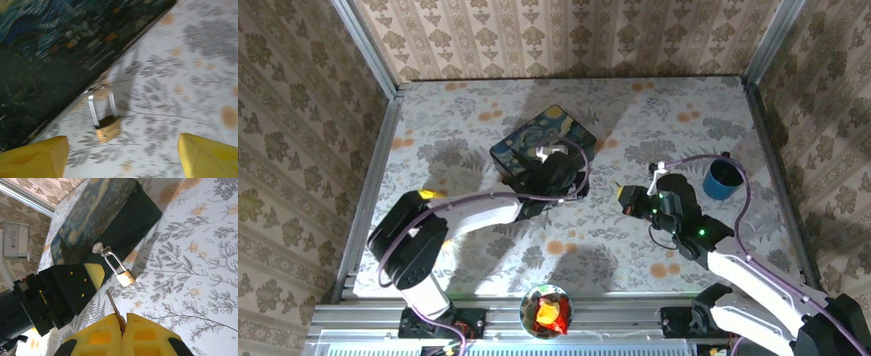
### The dark blue starry-night box located at (44, 56) — how much sideways and how much up or down to line up?
left: 4.9 centimetres / up: 5.1 centimetres

### How far must the end effector move forward until its tips are level with the dark blue starry-night box located at (44, 56)?
approx. 1.9 centimetres

### So how far away from us is the tiny brass padlock located at (107, 128) in this picture?
approx. 15.1 centimetres

